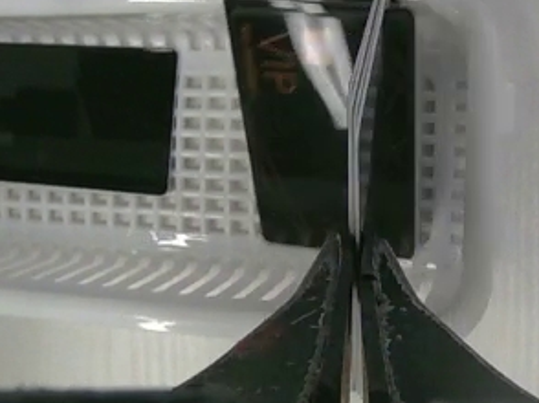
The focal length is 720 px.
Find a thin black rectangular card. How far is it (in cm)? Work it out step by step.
Pixel: (77, 116)
Edge pixels: (69, 185), (80, 47)
Size in the image = √((80 − 69)² + (185 − 47)²) = 138 px
Physical size ≈ 5.3 cm
Depth = focal length × physical size / size in the image = 720 × 5.3 / 138 = 27.7 cm
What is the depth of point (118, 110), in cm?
26.7
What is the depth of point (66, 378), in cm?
28.0
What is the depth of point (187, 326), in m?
0.220
